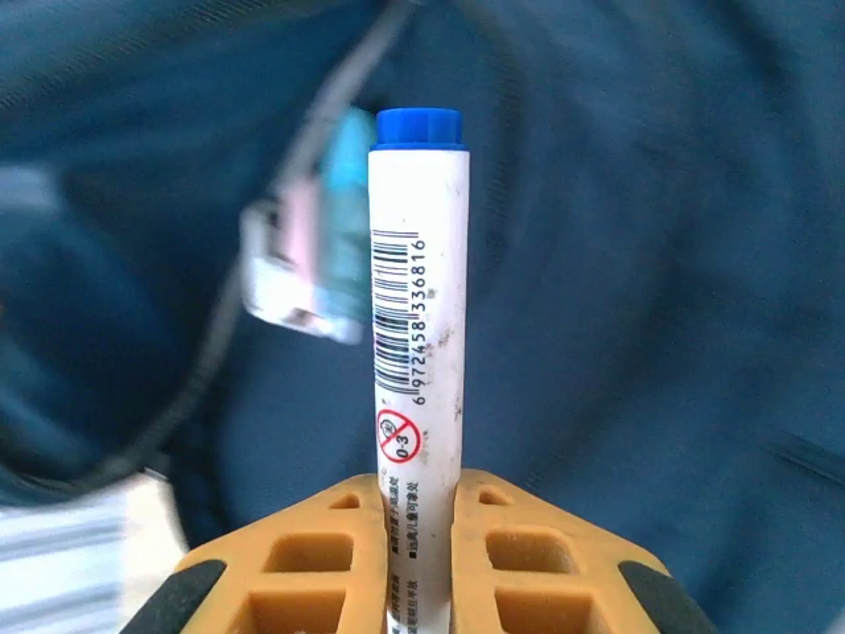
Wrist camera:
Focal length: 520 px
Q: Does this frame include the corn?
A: No.
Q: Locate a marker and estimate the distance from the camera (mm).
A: (x=417, y=330), 72 millimetres
